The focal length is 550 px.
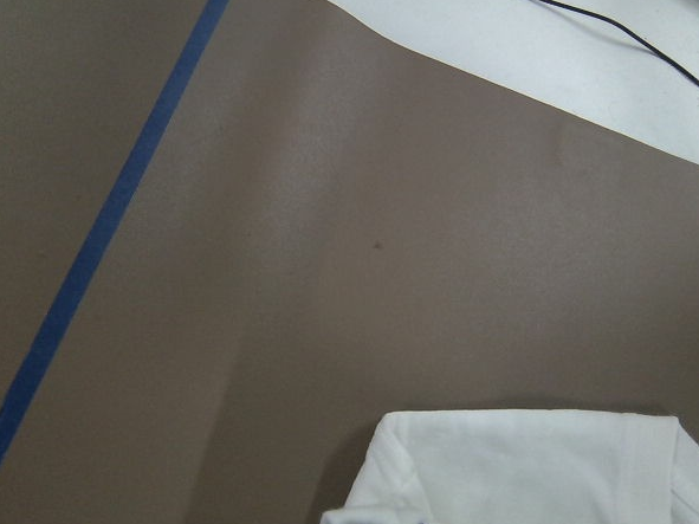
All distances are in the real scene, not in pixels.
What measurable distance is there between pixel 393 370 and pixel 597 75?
347 millimetres

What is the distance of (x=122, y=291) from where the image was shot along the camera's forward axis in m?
0.242

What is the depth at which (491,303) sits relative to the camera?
27.4 cm

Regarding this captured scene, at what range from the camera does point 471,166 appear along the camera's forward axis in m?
0.295

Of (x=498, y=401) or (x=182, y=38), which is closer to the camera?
(x=498, y=401)

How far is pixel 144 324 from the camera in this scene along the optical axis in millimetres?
240

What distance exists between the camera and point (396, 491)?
0.771 feet

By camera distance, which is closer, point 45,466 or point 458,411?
point 45,466

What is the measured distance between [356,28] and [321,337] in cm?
17.4

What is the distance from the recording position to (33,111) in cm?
25.8

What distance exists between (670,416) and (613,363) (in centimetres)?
3.6

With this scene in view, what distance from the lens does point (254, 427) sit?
23.6 cm

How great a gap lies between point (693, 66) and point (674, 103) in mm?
50

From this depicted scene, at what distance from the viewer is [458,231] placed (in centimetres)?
28.2

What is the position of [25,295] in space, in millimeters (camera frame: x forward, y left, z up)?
(234, 137, -14)

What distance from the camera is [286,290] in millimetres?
256

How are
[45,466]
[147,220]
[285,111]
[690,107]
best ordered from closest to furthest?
[45,466]
[147,220]
[285,111]
[690,107]

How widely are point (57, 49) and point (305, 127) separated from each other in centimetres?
12.6

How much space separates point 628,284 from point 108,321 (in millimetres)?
258

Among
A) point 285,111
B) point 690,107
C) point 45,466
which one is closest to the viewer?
point 45,466

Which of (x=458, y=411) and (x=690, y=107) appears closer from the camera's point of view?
(x=458, y=411)

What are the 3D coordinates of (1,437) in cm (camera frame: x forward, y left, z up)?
(21.7, 13.7, -6.9)

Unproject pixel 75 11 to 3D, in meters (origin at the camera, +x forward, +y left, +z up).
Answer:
(0.277, 0.138, 0.126)
